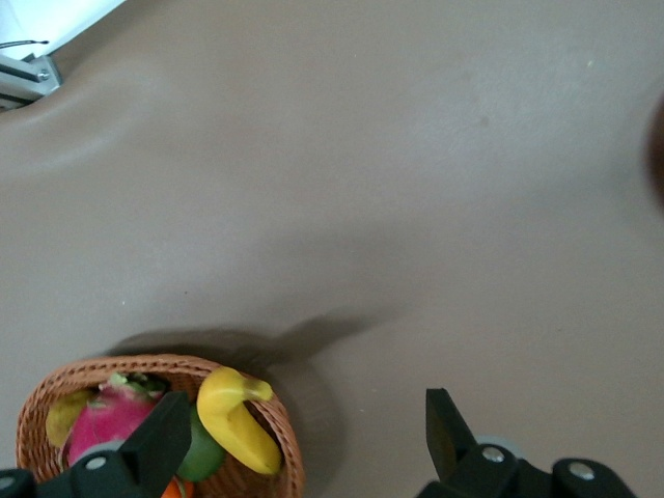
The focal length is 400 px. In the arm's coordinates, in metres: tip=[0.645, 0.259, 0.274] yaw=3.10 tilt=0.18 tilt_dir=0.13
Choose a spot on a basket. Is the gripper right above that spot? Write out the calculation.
Basket: at (233, 481)
Going straight down, the gripper lands at: (366, 268)
Error right in the image ≈ -0.158 m
Error up in the image ≈ -0.263 m
Image right, in the arm's axes = (cos(yaw), sin(yaw)) = (cos(3.10), sin(3.10)) = (-0.999, 0.042)
Image up, in the arm's axes = (-sin(yaw), cos(yaw)) = (-0.042, -0.999)
Move = error right × image right + error up × image up = -0.158 × (-0.999, 0.042) + (-0.263) × (-0.042, -0.999) = (0.169, 0.256) m
Target = tip + move = (0.645, 0.259) + (0.169, 0.256) = (0.814, 0.515) m
Length of the move = √(0.169² + 0.256²) = 0.307 m
Lined up (within 0.02 m)? 0.307 ≥ 0.02, so no
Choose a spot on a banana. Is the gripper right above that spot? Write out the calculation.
Banana: at (224, 391)
Going straight down, the gripper lands at: (366, 268)
Error right in the image ≈ -0.113 m
Error up in the image ≈ -0.089 m
Image right, in the arm's axes = (cos(yaw), sin(yaw)) = (cos(3.10), sin(3.10)) = (-0.999, 0.042)
Image up, in the arm's axes = (-sin(yaw), cos(yaw)) = (-0.042, -0.999)
Move = error right × image right + error up × image up = -0.113 × (-0.999, 0.042) + (-0.089) × (-0.042, -0.999) = (0.117, 0.084) m
Target = tip + move = (0.645, 0.259) + (0.117, 0.084) = (0.762, 0.343) m
Length of the move = √(0.117² + 0.084²) = 0.144 m
Lined up (within 0.02 m)? 0.144 ≥ 0.02, so no
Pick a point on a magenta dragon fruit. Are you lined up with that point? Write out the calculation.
Magenta dragon fruit: at (114, 414)
Going straight down, the gripper lands at: (366, 268)
Error right in the image ≈ -0.251 m
Error up in the image ≈ -0.142 m
Image right, in the arm's axes = (cos(yaw), sin(yaw)) = (cos(3.10), sin(3.10)) = (-0.999, 0.042)
Image up, in the arm's axes = (-sin(yaw), cos(yaw)) = (-0.042, -0.999)
Move = error right × image right + error up × image up = -0.251 × (-0.999, 0.042) + (-0.142) × (-0.042, -0.999) = (0.257, 0.131) m
Target = tip + move = (0.645, 0.259) + (0.257, 0.131) = (0.902, 0.390) m
Length of the move = √(0.257² + 0.131²) = 0.288 m
Lined up (within 0.02 m)? 0.288 ≥ 0.02, so no
